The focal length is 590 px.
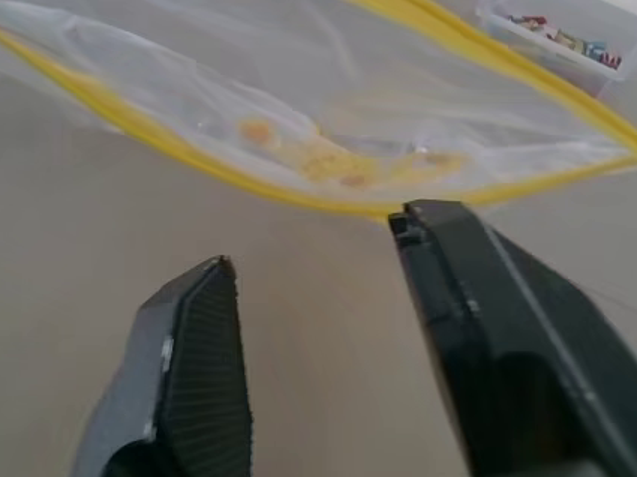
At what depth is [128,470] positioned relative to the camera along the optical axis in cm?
6.4

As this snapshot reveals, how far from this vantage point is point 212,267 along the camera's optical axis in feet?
0.32

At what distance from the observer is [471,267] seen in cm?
7.3

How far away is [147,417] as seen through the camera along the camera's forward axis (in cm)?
6.5

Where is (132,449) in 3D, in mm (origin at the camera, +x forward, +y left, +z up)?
(64, 20, -23)

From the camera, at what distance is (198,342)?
0.260ft

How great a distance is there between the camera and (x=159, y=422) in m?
0.07

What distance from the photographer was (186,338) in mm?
76

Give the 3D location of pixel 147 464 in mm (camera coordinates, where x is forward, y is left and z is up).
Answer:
(65, 19, -25)

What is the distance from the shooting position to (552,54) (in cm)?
41.5

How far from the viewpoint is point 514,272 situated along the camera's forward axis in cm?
7.3
